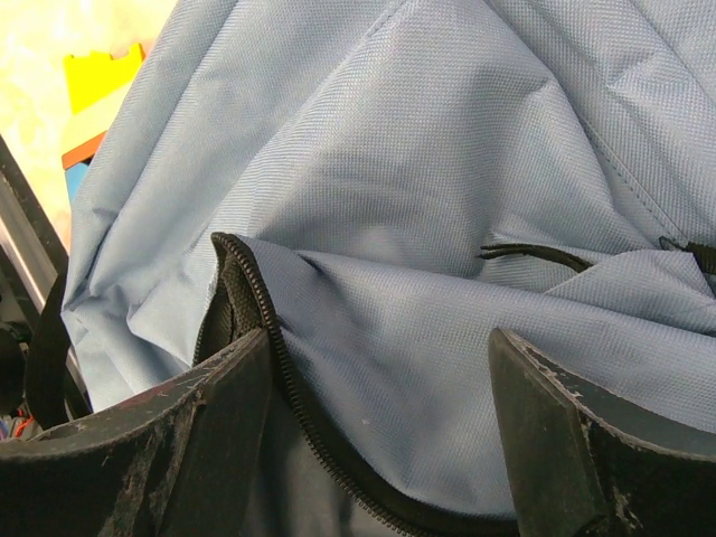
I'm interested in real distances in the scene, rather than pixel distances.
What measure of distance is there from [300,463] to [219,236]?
0.074m

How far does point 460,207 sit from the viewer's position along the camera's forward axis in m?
0.159

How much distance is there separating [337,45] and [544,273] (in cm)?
10.9

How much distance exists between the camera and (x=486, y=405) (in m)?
0.140

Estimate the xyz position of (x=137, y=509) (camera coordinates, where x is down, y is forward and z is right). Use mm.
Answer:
(34, 70, -31)

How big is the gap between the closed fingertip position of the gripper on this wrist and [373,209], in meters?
0.044

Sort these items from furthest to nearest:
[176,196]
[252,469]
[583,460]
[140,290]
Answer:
[140,290]
[176,196]
[252,469]
[583,460]

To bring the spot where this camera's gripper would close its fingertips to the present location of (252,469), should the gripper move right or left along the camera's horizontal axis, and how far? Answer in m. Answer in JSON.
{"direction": "left", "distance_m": 0.034}

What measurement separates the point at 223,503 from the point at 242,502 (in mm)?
14

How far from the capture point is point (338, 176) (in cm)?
16.0

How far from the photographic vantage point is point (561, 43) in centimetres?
14.3

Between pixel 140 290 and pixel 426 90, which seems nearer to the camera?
pixel 426 90

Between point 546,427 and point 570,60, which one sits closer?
point 546,427

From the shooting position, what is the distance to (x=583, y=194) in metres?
0.144

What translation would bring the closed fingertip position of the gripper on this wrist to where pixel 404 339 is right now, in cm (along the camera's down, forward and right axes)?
(0.0, -0.3, 0.7)

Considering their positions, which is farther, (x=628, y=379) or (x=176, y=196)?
(x=176, y=196)

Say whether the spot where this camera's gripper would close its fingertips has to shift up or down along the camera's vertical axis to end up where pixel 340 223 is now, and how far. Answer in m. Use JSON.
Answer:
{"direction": "up", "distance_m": 0.037}

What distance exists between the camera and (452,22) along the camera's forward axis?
0.458 feet

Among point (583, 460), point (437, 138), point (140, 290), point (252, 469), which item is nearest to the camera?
point (583, 460)

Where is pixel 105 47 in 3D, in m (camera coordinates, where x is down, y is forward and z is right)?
(-0.146, 0.330, -0.166)

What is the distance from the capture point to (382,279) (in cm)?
14.9

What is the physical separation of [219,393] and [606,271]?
0.362ft

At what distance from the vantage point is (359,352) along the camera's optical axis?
0.484 ft

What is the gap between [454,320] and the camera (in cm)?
14.0

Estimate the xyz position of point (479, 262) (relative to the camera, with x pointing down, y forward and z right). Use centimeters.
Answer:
(-0.2, 16.3, 4.2)

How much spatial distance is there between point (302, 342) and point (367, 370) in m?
0.022
